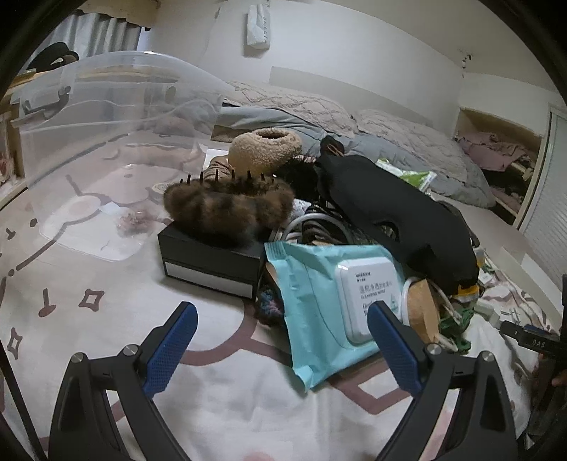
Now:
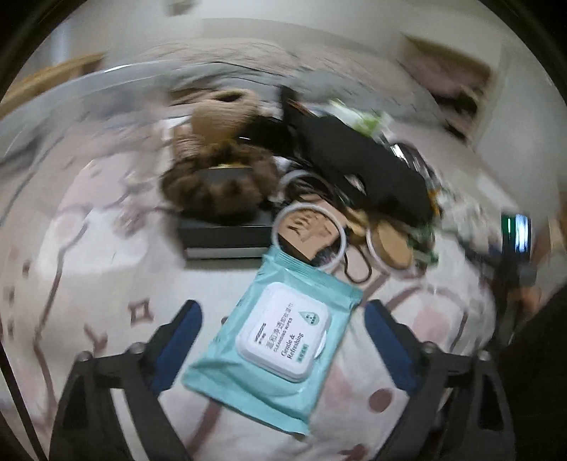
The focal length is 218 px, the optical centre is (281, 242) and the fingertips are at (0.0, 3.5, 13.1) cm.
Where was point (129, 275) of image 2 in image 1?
[106, 266]
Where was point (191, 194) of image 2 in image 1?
[184, 202]
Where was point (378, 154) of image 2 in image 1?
[420, 201]
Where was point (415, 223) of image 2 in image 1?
[453, 290]
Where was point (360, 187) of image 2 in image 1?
[391, 234]
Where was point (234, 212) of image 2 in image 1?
[222, 233]
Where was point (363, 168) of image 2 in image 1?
[398, 215]
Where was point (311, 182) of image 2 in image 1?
[328, 227]
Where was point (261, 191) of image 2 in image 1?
[257, 215]
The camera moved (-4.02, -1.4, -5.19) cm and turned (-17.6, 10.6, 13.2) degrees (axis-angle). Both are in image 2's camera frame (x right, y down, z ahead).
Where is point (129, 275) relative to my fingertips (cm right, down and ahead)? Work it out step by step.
Same point in image 1: (106, 266)
Lens distortion: too large to triangulate
Estimated depth: about 19.4 cm
Right of the camera: about -16.5 cm
Down from the camera: about 3.6 cm
From the fingertips = (right, down, depth) - fingertips = (-16.5, 3.6, 19.4) - (0.0, 3.5, 13.1) = (-16.5, 0.1, 6.3) cm
Would the fingertips close on that exact spot? no
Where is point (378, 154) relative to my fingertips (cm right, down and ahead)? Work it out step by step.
Same point in image 1: (420, 201)
Lens distortion: too large to triangulate
Estimated depth: about 25.0 cm
Right of the camera: about 12.8 cm
Down from the camera: about -11.6 cm
From the fingertips = (right, down, depth) - fingertips = (12.8, -11.6, 25.0) - (0.0, 3.5, 13.1) = (12.8, -15.1, 11.9) cm
Would the fingertips close on that exact spot? no
